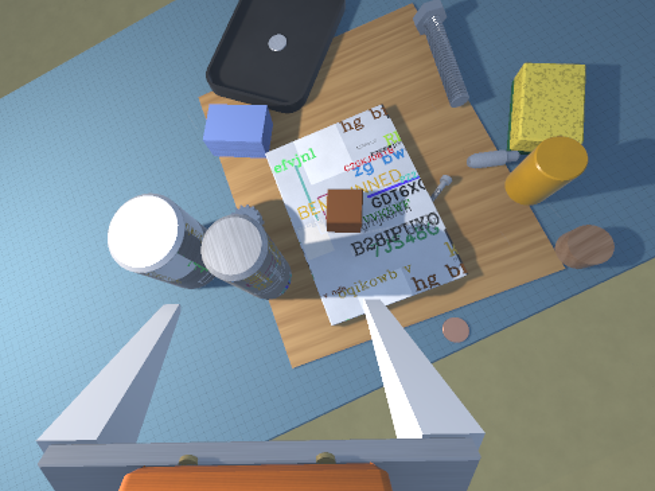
Please report the distance between the lens and the spot at pixel (x=133, y=327). -> The spot at pixel (x=133, y=327) sits about 37.7 centimetres away.
Find the depth of the cylinder @ (x=546, y=170). -> Roughly 34.0 centimetres.
Looking at this photo, what's the depth of the bolt @ (x=441, y=186)? -> The camera is 39.5 centimetres from the bolt @ (x=441, y=186).
If you measured straight from the can @ (x=245, y=257) to the book @ (x=393, y=218) with a ruler, what would you get? -> I'd say 18.7 centimetres.
The bolt @ (x=441, y=186) is how far from the coin @ (x=455, y=330)? -> It comes to 15.2 centimetres.
I'm wondering how far the cylinder @ (x=546, y=170) is from the block @ (x=238, y=131). -> Estimated: 30.5 centimetres.
